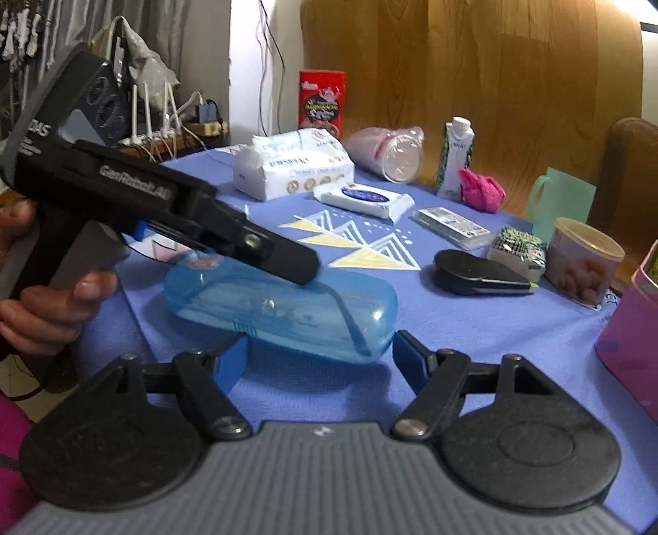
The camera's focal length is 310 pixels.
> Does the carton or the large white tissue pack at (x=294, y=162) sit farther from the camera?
Of the carton and the large white tissue pack at (x=294, y=162), the one sitting further away is the carton.
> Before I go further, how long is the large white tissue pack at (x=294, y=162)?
The real-world length of the large white tissue pack at (x=294, y=162) comes to approximately 16 centimeters.
